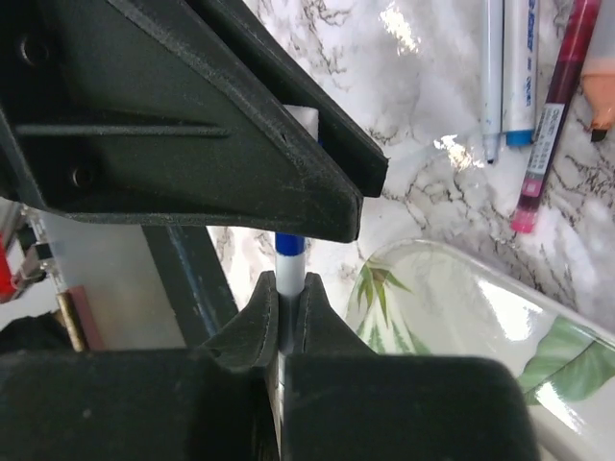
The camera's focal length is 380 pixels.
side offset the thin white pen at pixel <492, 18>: 9.1 centimetres right
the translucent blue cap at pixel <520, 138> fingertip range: 12.1 centimetres
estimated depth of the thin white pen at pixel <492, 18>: 17.2 centimetres
